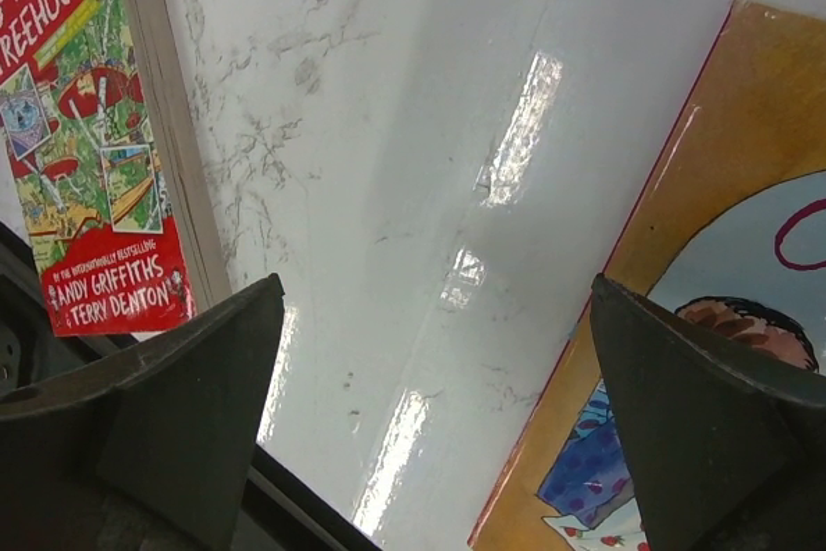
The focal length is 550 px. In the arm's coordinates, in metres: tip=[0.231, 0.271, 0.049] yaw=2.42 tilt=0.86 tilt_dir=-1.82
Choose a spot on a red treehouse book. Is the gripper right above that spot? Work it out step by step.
Red treehouse book: pixel (85, 162)
Going straight down, the gripper lands at: (490, 267)
Offset right in the picture ~ -0.196 m
Offset up in the picture ~ 0.035 m
Picture right, in the arm's axes = (cos(yaw), sin(yaw)) = (cos(2.42), sin(2.42)) = (-0.751, 0.661)
Picture up, in the arm's axes = (-sin(yaw), cos(yaw)) = (-0.661, -0.751)
Move = offset right * picture right + offset up * picture up = -0.196 * (-0.751, 0.661) + 0.035 * (-0.661, -0.751) = (0.124, -0.156) m
Target = tip + move = (0.231, 0.271) + (0.124, -0.156) = (0.355, 0.115) m
Length of the move = sqrt(0.124**2 + (-0.156)**2) = 0.199 m
Lined up (within 0.02 m)? 0.199 >= 0.02, so no
